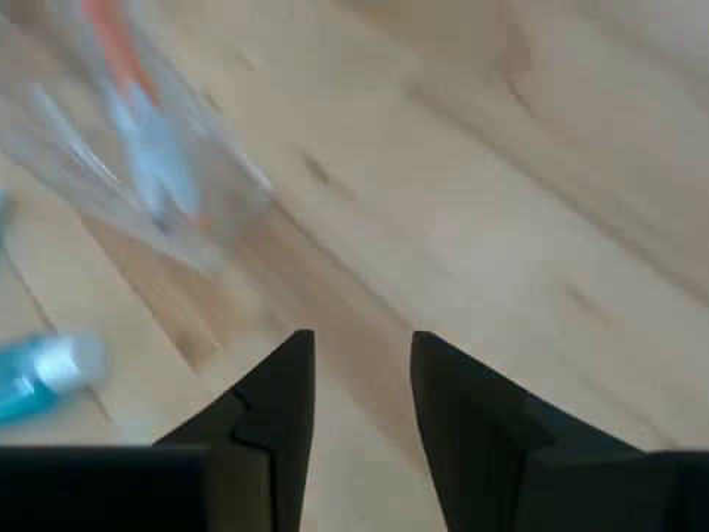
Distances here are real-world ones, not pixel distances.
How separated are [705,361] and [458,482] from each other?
13.3 centimetres

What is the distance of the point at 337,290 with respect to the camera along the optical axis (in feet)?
0.661

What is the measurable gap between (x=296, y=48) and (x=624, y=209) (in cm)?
16.8

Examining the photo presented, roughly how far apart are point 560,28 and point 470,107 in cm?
5.1

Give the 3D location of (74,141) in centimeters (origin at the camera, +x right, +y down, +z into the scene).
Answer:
(-15.9, -7.1, 25.9)

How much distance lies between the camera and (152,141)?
0.246 meters

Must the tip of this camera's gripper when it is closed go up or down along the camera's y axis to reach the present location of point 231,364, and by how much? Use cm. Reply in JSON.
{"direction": "down", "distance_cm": 2.3}

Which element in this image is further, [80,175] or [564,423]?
[80,175]

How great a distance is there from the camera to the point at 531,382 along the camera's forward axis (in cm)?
17.7

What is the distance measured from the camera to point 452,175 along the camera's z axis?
20.6 cm

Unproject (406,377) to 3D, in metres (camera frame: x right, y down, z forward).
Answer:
(0.020, 0.043, 0.186)

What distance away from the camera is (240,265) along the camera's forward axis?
214 mm

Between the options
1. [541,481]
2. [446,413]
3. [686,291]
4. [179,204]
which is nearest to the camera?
[541,481]

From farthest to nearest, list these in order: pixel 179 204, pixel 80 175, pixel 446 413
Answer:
pixel 80 175 → pixel 179 204 → pixel 446 413

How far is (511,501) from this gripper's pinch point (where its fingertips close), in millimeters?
51

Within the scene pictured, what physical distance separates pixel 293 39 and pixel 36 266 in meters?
0.180

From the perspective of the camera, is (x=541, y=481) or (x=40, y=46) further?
(x=40, y=46)

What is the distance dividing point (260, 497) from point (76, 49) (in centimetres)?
32.1

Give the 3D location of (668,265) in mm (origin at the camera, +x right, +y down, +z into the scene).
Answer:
(111, 0, 179)

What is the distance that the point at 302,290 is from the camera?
205 mm

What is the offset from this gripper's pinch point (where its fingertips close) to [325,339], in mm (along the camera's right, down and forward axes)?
(-14, 11, 87)

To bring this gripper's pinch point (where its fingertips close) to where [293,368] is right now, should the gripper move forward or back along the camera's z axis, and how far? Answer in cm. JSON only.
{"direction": "back", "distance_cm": 2.7}

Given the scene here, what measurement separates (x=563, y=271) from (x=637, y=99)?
3.01 inches

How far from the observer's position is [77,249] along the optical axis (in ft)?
0.778

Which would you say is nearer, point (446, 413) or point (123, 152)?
point (446, 413)

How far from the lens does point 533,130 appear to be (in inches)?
8.02

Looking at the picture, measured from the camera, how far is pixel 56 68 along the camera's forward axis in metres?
0.279
